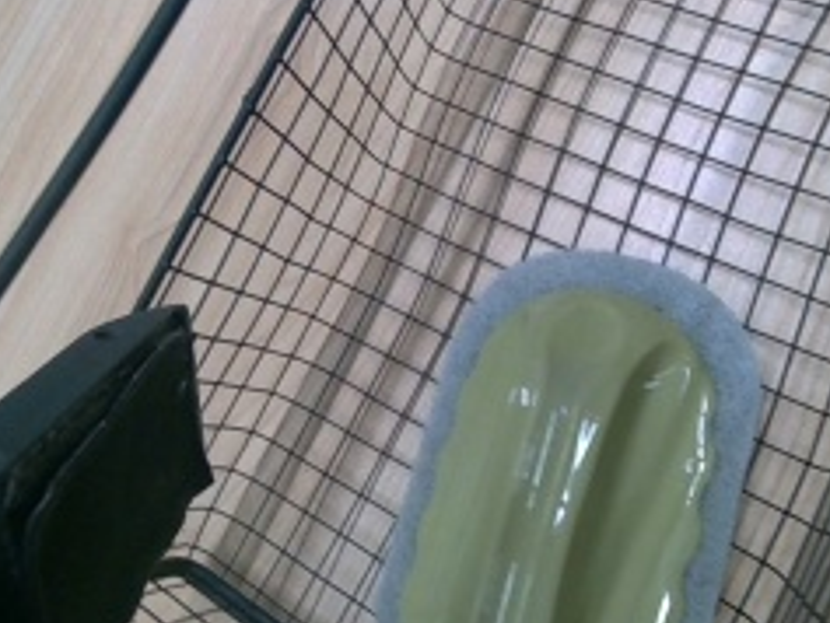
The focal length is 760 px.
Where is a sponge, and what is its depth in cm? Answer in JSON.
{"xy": [555, 572], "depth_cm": 15.6}
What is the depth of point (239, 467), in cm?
23.4
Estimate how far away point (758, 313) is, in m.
0.201
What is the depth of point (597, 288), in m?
0.187
